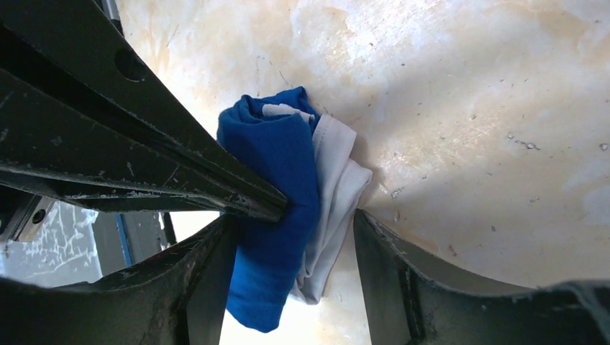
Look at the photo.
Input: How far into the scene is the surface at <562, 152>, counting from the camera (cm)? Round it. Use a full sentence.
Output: In this image, the depth of the surface at <562, 152> is roughly 11 cm.
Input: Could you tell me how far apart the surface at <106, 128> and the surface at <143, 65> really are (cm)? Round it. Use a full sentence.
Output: Measured point to point, the surface at <106, 128> and the surface at <143, 65> are 2 cm apart.
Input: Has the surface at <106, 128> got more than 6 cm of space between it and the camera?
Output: Yes
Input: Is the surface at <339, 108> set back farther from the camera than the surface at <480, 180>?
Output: Yes
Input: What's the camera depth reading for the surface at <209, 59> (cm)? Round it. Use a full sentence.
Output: The range from the camera to the surface at <209, 59> is 20 cm.
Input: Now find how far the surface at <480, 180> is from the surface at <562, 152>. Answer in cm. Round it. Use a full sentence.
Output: The vector from the surface at <562, 152> to the surface at <480, 180> has a length of 3 cm.
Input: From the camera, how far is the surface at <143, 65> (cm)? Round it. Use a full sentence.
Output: From where the picture was taken, the surface at <143, 65> is about 9 cm away.
